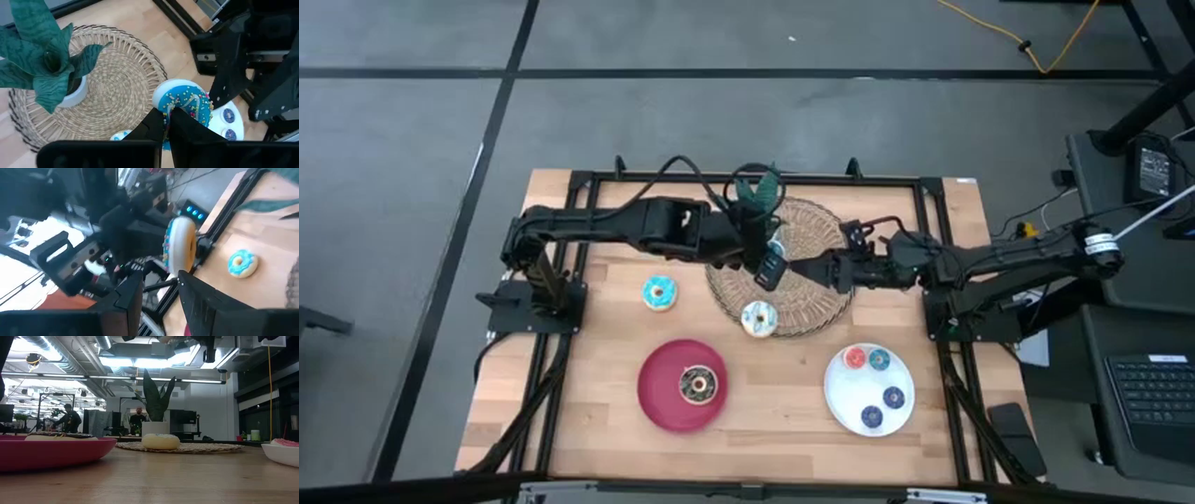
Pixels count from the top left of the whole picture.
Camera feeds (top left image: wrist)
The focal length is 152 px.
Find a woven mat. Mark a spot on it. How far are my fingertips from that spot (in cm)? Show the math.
Where the fingertips would meet: pixel (164, 112), depth: about 11.0 cm
Woven mat: pixel (116, 88), depth: about 40.2 cm
Ahead = object depth - fingertip depth = 40.2 - 11.0 = 29.2 cm
Right of the fingertips: about -10.0 cm
Down from the fingertips: about -1.0 cm
Distance = sqrt(ahead^2 + right^2 + down^2) = sqrt(29.2^2 + (-10.0)^2 + (-1.0)^2) = 30.9 cm
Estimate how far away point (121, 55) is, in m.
0.440
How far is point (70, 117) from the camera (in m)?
0.345
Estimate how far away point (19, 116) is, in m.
0.314
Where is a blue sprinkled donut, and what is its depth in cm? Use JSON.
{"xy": [184, 100], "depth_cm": 9.2}
